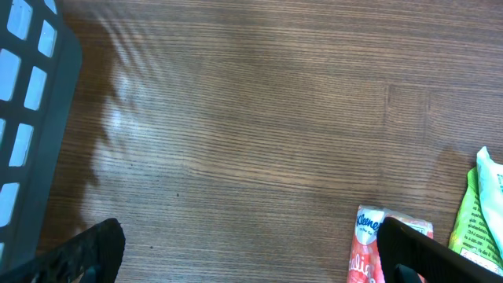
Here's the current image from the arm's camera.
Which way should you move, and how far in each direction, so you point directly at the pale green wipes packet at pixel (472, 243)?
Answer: 6.6 inches right and 3.2 inches down
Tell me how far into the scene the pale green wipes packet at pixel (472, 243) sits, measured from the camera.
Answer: about 7.5 inches
